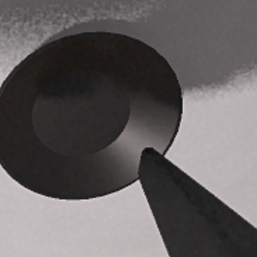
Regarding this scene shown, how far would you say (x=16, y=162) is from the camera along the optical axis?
193 mm

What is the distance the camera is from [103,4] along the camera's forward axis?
17.4 cm

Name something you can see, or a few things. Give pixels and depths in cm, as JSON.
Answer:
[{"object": "plate", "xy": [85, 114], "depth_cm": 21.0}]

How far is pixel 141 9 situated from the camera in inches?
7.35

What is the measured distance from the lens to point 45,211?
0.257m
